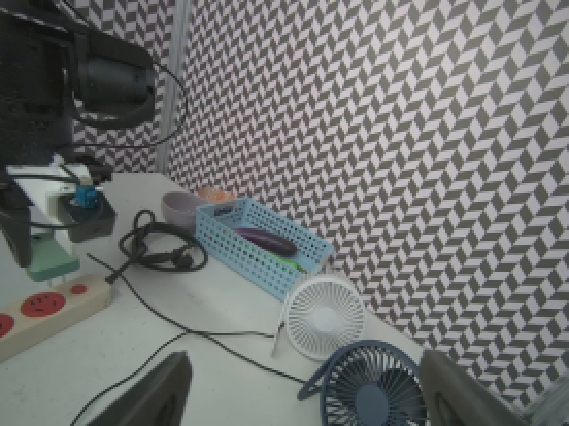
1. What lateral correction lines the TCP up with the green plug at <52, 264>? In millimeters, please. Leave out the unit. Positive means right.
-284
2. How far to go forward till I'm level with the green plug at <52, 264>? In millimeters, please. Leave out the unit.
165
